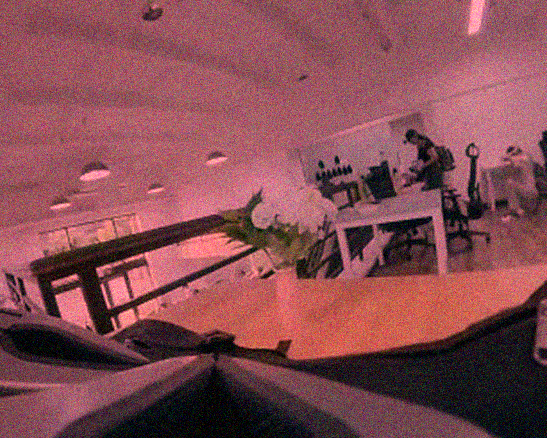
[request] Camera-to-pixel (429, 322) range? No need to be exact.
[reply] ~438mm
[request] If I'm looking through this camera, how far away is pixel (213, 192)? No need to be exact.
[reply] ~6537mm
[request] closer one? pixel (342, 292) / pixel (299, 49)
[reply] Pixel (342, 292)
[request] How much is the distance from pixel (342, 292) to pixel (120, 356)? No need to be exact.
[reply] ~615mm
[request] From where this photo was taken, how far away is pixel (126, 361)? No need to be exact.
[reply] ~132mm
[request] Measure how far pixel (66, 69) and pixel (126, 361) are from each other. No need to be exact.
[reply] ~4568mm
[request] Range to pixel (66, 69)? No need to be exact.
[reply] ~2899mm
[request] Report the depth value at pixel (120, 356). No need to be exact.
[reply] ~134mm
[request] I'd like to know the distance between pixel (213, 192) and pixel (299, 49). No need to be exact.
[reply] ~3711mm
